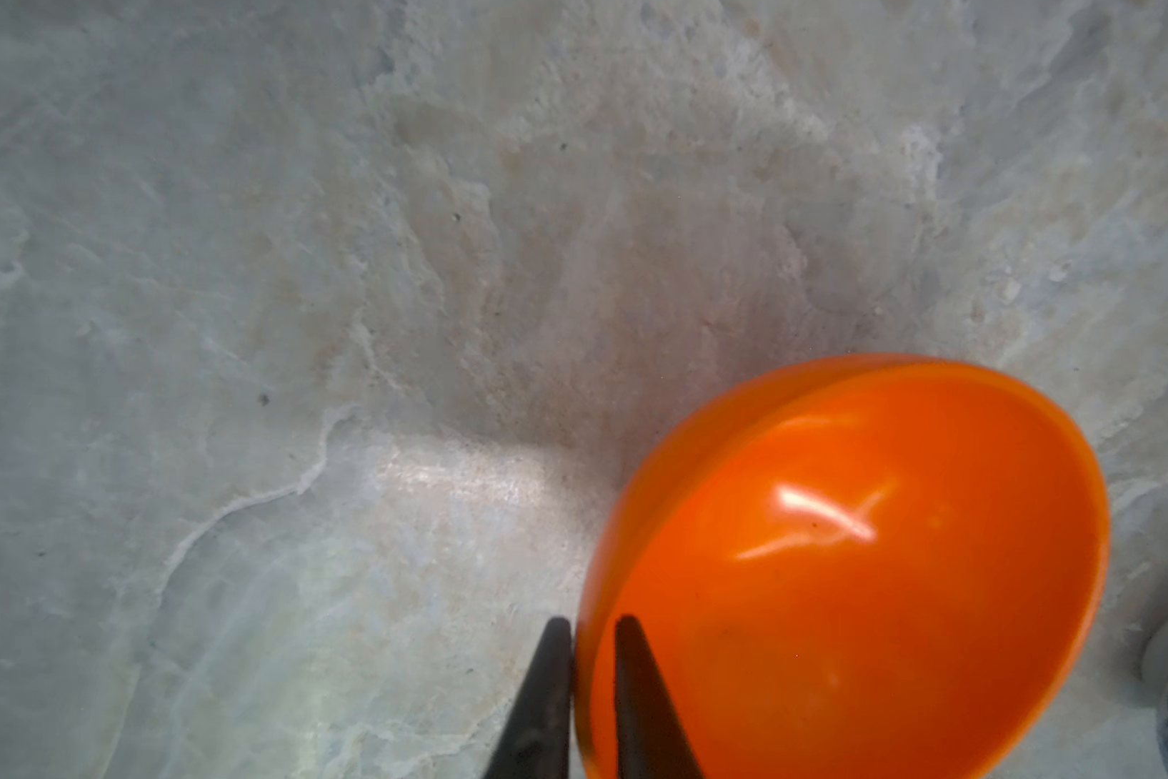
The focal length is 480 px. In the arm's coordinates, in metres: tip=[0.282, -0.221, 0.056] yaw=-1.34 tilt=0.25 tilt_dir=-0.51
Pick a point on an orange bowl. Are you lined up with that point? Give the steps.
Orange bowl: at (845, 564)
Where the gripper would land: (588, 645)
Error right in the image ≈ 0.079 m
Error up in the image ≈ -0.013 m (measured in the arm's xy plane; from this camera angle, the point appears above the landing spot)
Image right, in the arm's axes = (cos(yaw), sin(yaw)) = (cos(-1.34), sin(-1.34)) = (0.229, -0.973)
Image up, in the arm's axes = (-sin(yaw), cos(yaw)) = (0.973, 0.229)
Move = error right × image right + error up × image up = 0.079 × (0.229, -0.973) + (-0.013) × (0.973, 0.229) = (0.005, -0.080) m
Target = tip + move = (0.282, -0.221) + (0.005, -0.080) = (0.287, -0.301) m
Distance to move = √(0.005² + (-0.080)²) = 0.080 m
Lined up (within 0.02 m)? 0.080 ≥ 0.02, so no
